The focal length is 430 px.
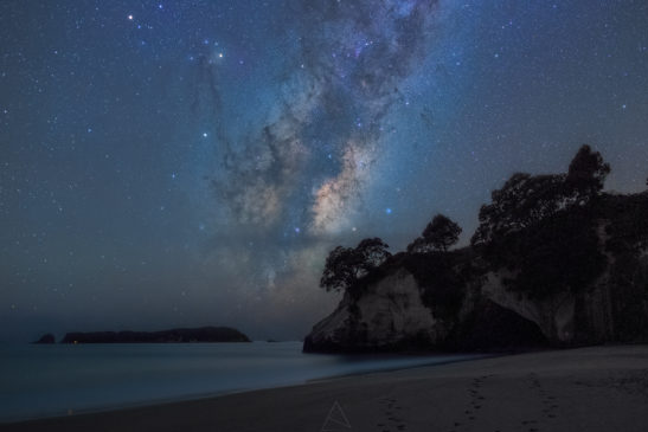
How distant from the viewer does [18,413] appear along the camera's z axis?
635 inches

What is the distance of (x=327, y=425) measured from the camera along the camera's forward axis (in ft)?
29.0

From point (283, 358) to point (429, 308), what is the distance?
21.5m

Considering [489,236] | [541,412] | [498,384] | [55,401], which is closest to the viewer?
[541,412]

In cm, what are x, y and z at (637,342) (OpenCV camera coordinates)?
(2208, 892, 2961)

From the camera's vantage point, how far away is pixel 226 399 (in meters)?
15.1

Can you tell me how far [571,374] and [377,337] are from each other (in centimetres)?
3918

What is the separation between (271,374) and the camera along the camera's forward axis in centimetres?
3190

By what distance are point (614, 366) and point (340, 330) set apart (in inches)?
1619

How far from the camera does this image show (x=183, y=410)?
1291cm

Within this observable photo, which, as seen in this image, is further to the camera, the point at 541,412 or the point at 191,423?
the point at 191,423

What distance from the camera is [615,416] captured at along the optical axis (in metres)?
7.44

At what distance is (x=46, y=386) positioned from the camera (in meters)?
27.7

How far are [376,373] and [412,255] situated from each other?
28.1m

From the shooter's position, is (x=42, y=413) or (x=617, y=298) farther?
(x=617, y=298)

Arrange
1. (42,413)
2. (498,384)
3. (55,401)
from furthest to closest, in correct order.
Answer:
(55,401) > (42,413) > (498,384)

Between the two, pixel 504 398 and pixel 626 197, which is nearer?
pixel 504 398

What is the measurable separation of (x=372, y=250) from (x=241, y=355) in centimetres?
3432

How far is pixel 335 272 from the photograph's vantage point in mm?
55210

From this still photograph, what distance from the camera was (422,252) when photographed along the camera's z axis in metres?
50.0

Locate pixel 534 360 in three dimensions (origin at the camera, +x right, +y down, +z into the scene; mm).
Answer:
(9909, 6789, 19929)

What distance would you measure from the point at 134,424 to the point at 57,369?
4052cm

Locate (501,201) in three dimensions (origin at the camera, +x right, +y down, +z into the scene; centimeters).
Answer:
(1720, -136, 4086)
